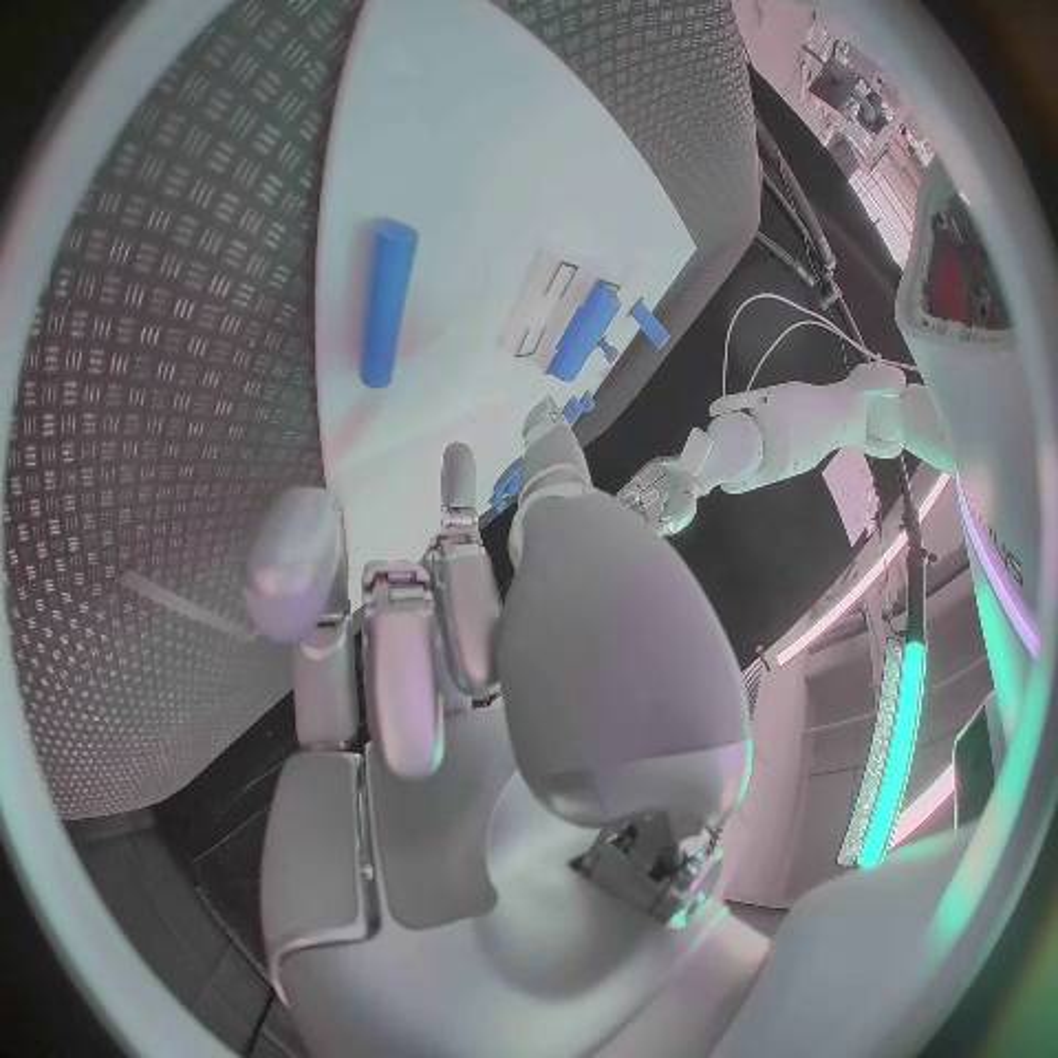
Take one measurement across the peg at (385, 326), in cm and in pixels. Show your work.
Actual size ~ 5.1 cm
Opposite edges: (380, 387), (396, 221)
Size in the image = sqrt((396 - 380)**2 + (387 - 221)**2) = 167 px
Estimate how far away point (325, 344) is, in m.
0.095
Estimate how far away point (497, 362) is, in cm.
18.6
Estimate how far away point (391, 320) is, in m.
0.089
